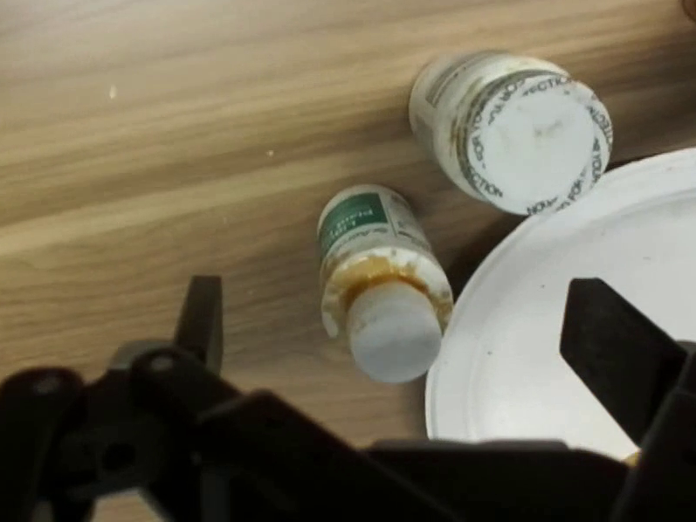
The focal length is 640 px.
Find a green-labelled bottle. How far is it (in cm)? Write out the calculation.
Pixel: (382, 278)
Opposite edges: (321, 314), (434, 255)
Span in pixels = √((434 - 321)² + (314 - 255)²) = 127 px
Physical span ≈ 4.0 cm
Depth = focal length · physical span / span in pixels = 640 · 4.0 / 127 = 20.2 cm
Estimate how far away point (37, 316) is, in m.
0.294
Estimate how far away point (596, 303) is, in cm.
14.4
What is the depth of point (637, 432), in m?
0.131
